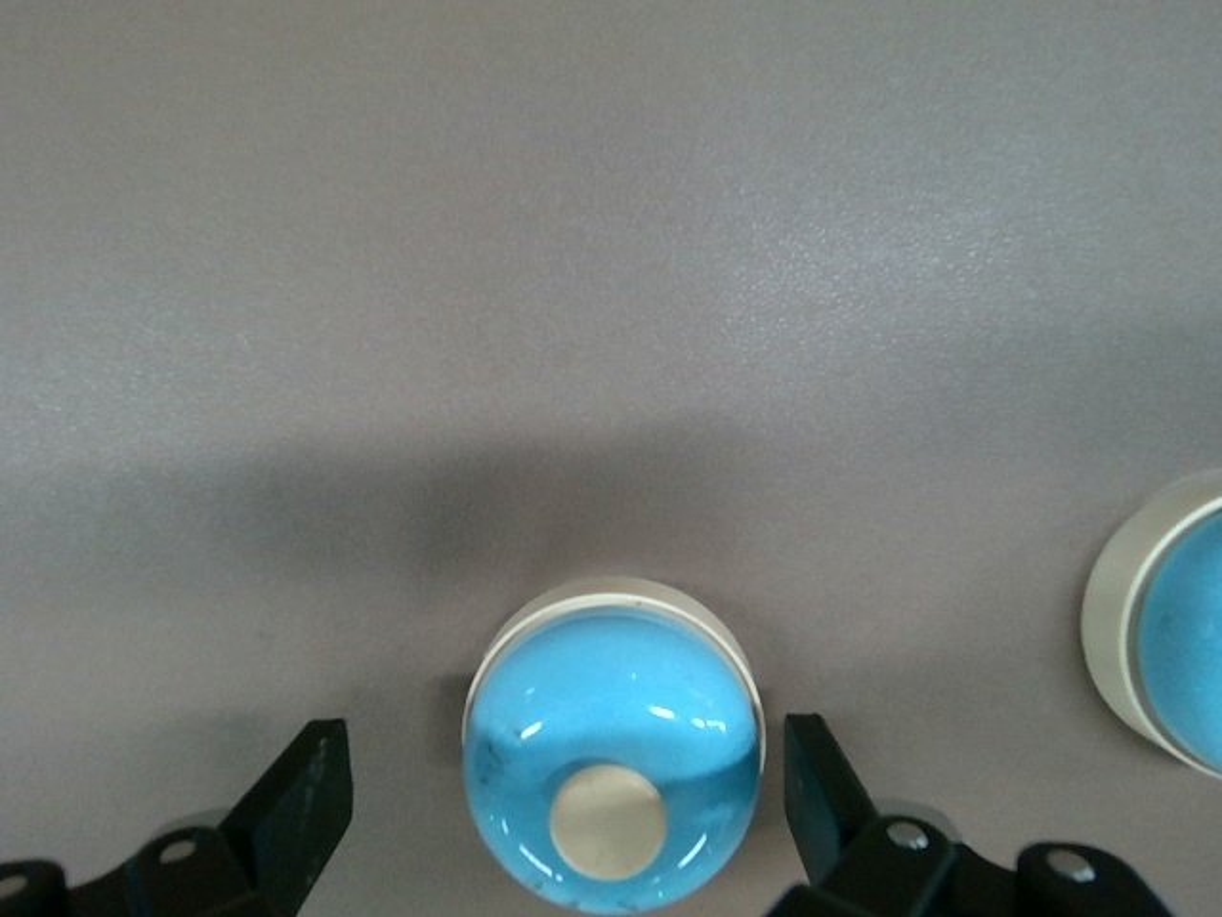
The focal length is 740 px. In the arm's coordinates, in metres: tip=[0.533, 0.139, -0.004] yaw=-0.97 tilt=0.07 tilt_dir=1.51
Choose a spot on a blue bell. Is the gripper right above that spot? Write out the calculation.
Blue bell: at (611, 751)
Going straight down, the gripper lands at: (566, 730)
Error right in the picture: about 0.012 m
Error up in the picture: about 0.010 m, after correcting for the viewing angle (in raw pixels, the point is below the landing spot)
Picture right, in the arm's axes = (cos(yaw), sin(yaw)) = (cos(-0.97), sin(-0.97)) = (0.565, -0.825)
Picture up, in the arm's axes = (-sin(yaw), cos(yaw)) = (0.825, 0.565)
Move = error right * picture right + error up * picture up = 0.012 * (0.565, -0.825) + 0.010 * (0.825, 0.565) = (0.015, -0.004) m
Target = tip + move = (0.533, 0.139) + (0.015, -0.004) = (0.548, 0.135) m
Length of the move = sqrt(0.015^2 + (-0.004)^2) = 0.016 m
Lined up (within 0.02 m)? 0.016 < 0.02, so yes
